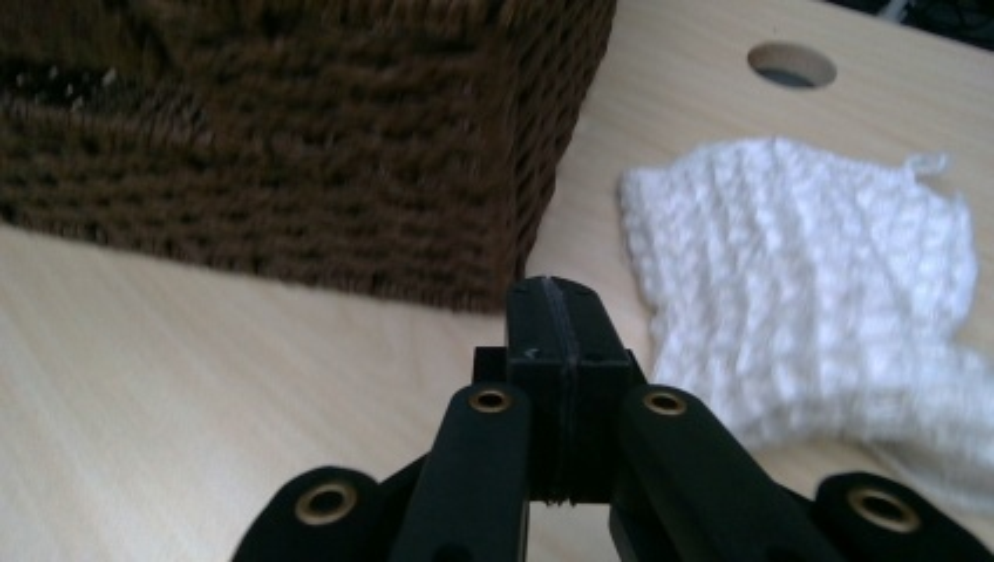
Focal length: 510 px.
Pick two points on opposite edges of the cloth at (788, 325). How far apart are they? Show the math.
Real span ≈ 11.0 cm
Edge pixels: (650, 325), (962, 325)
Apparent span = 962 − 650 = 312 px
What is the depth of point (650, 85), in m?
0.288
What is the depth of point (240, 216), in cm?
18.8
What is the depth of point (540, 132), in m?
0.181
